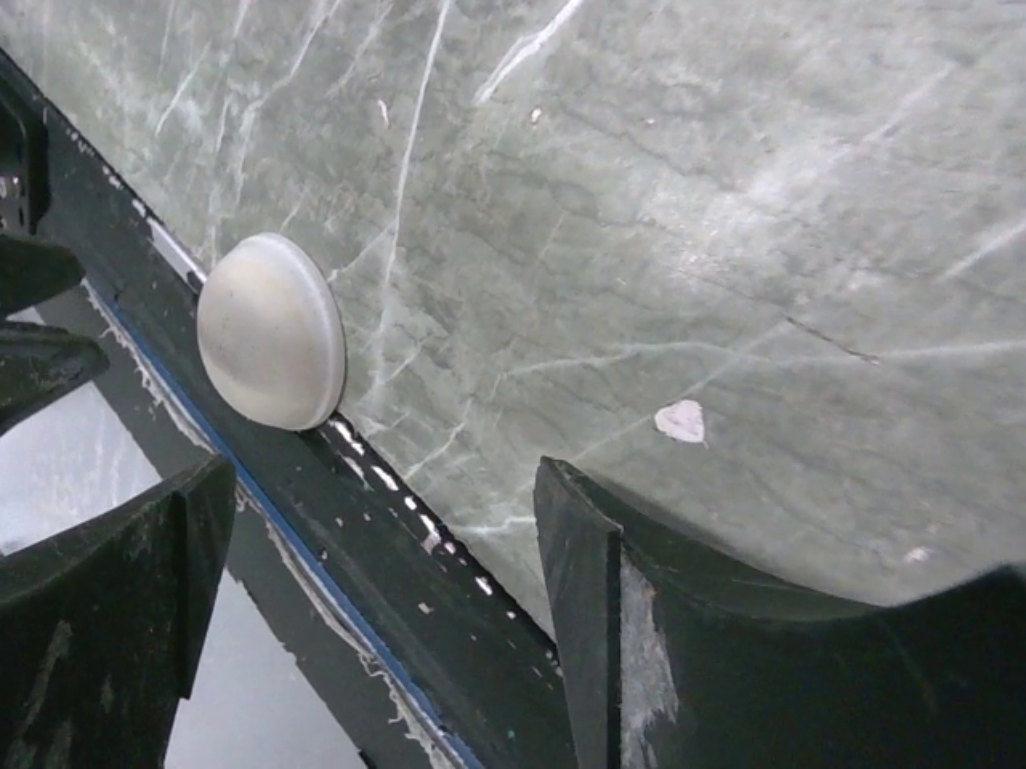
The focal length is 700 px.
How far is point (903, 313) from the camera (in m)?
0.11
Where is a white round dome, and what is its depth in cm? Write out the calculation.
Location: (270, 327)
Edges: (247, 238), (292, 430)
Span in pixels = sqrt((292 - 247)^2 + (430 - 238)^2) = 197 px
True span: about 6.3 cm
Depth = focal length * true span / span in pixels = 700 * 6.3 / 197 = 22.4 cm
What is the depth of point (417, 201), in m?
0.17
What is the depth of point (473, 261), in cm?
16.5
